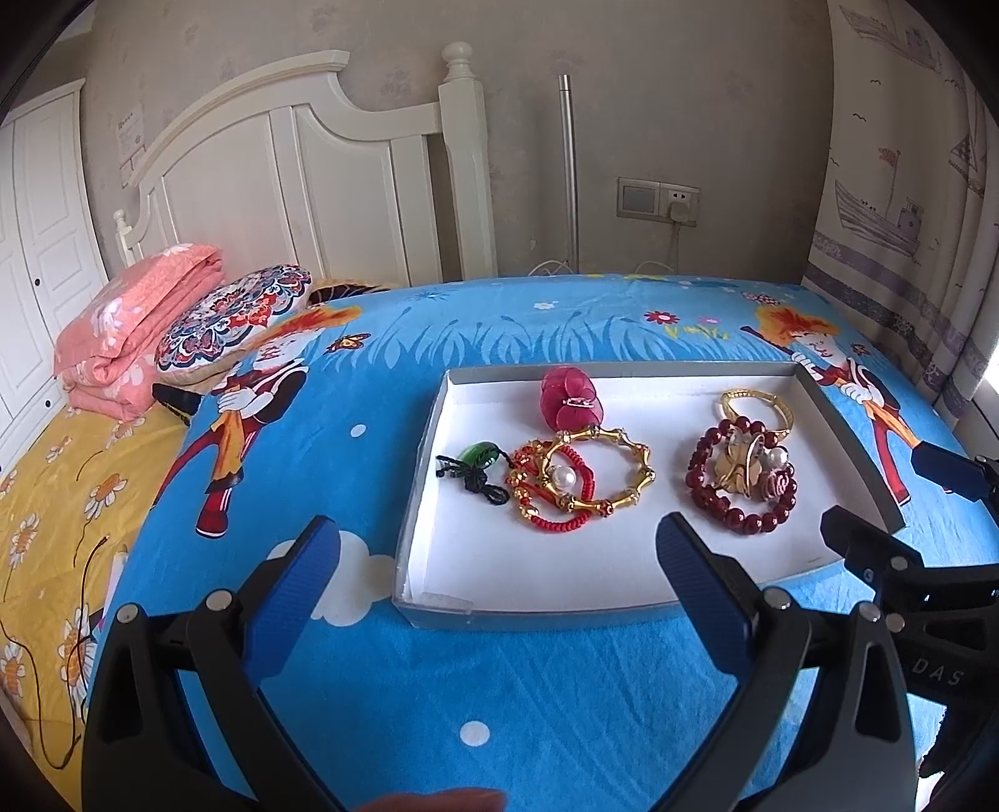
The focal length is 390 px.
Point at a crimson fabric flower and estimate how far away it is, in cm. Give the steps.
Location: (570, 404)
Edge pixels: (559, 366), (577, 429)
Size in the image = √((577 − 559)² + (429 − 366)²) = 66 px
Physical size ≈ 4.3 cm
Depth = focal length × physical size / size in the image = 390 × 4.3 / 66 = 25.4 cm
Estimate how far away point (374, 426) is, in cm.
28.0
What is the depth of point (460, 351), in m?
0.353
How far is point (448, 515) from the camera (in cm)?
21.2
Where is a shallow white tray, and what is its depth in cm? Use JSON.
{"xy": [469, 562], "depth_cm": 19.0}
